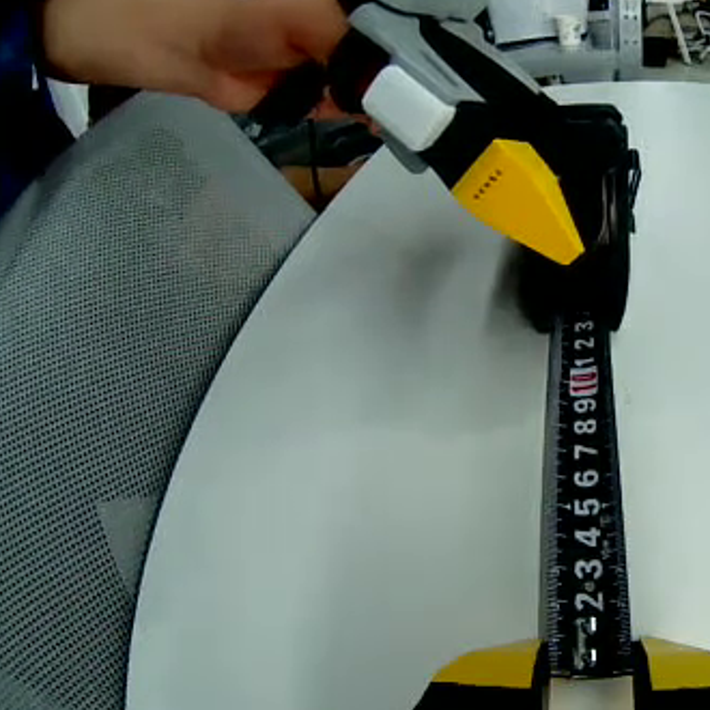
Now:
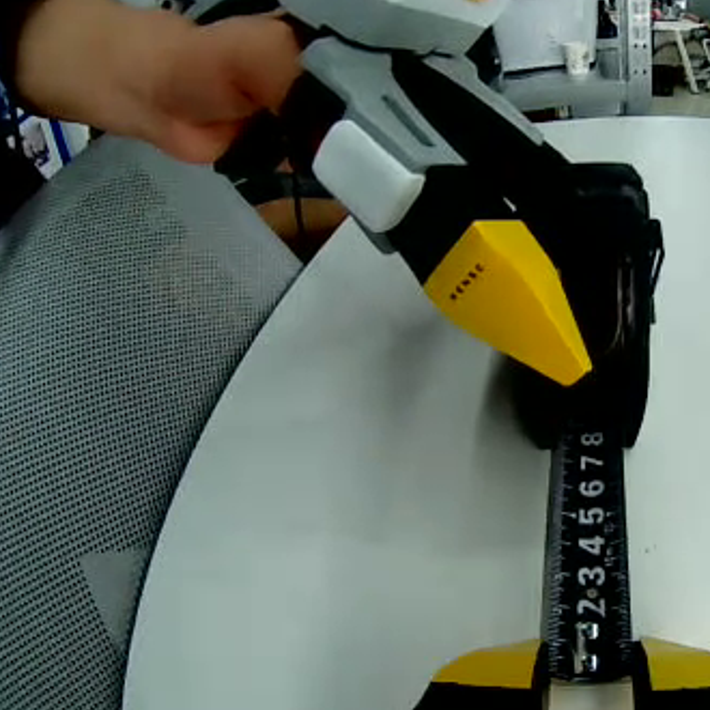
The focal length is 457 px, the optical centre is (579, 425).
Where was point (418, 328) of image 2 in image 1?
[427, 256]
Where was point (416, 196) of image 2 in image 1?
[448, 123]
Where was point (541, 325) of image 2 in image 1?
[544, 215]
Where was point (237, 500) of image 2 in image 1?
[264, 402]
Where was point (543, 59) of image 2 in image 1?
[535, 31]
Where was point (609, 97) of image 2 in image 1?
[601, 67]
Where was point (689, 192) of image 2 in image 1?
[679, 151]
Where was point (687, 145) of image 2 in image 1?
[678, 106]
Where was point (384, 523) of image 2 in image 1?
[403, 402]
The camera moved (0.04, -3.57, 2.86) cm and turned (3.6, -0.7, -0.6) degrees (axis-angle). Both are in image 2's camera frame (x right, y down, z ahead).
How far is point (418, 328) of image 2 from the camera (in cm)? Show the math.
Same point in image 1: (427, 256)
Lens distortion: too large to triangulate
Estimated depth ≈ 22.3 cm
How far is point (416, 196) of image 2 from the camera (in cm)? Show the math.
Same point in image 1: (448, 123)
Lens distortion: too large to triangulate
Estimated depth ≈ 10.0 cm
